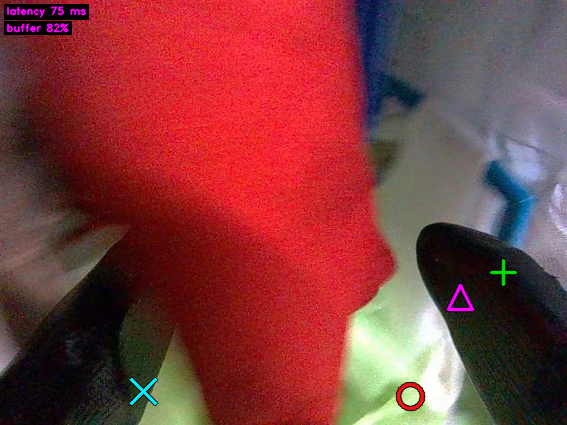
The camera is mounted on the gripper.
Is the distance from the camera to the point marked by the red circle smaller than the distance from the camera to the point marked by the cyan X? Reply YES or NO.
NO
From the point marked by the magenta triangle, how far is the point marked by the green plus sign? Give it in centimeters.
1.5
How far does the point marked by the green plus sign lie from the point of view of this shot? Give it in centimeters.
6.9
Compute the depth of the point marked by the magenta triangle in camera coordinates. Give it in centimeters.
8.1
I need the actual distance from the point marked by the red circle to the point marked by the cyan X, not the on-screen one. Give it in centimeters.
21.3
